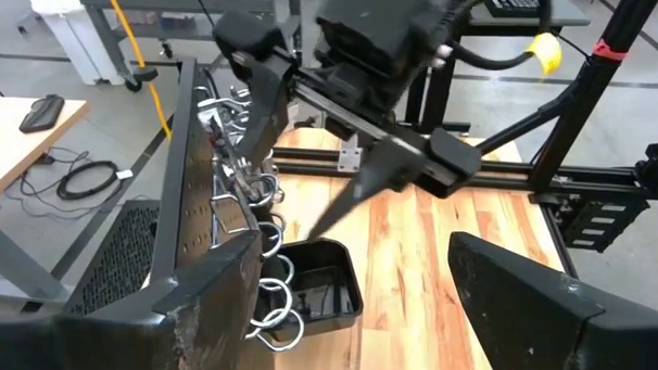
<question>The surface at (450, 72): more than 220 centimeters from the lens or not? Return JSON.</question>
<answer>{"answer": false}</answer>
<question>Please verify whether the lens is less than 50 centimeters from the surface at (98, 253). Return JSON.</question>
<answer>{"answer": false}</answer>
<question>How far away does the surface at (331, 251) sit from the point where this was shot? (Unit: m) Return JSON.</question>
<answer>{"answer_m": 0.431}</answer>
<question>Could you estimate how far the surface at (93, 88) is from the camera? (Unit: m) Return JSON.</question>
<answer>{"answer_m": 2.835}</answer>
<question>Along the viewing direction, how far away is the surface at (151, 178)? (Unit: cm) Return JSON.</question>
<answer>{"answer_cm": 203.2}</answer>
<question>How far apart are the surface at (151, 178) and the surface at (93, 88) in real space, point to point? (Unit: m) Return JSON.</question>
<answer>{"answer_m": 1.411}</answer>
